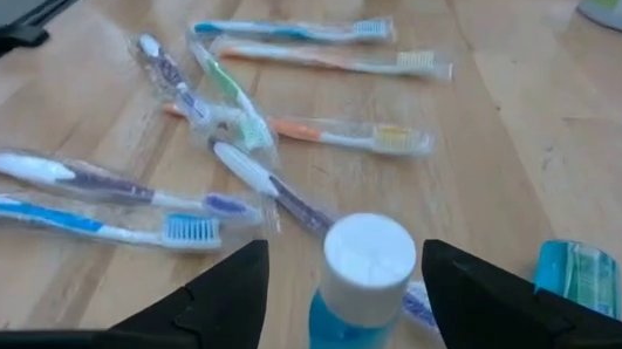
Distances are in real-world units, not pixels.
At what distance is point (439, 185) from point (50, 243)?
219 millimetres

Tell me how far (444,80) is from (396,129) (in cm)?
8.7

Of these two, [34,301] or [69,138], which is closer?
[34,301]

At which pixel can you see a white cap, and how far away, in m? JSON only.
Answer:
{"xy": [366, 284], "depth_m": 0.085}

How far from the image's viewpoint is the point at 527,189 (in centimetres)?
23.0

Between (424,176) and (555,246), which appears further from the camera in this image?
(424,176)

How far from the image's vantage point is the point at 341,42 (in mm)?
364

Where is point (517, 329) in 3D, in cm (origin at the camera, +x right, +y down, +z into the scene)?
(3.6, 2.7, 6.5)

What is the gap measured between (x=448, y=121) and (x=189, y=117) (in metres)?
0.184

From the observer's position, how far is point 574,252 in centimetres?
17.4

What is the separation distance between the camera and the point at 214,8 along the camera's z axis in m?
0.417

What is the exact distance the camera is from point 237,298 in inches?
2.89

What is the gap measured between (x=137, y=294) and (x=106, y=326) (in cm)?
1.8

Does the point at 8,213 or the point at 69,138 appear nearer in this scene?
the point at 8,213

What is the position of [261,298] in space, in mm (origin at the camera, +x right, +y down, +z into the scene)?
(-12, 31, 93)

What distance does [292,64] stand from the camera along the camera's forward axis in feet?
1.094

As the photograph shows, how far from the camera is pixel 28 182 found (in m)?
0.220

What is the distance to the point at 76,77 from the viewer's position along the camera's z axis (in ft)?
1.018
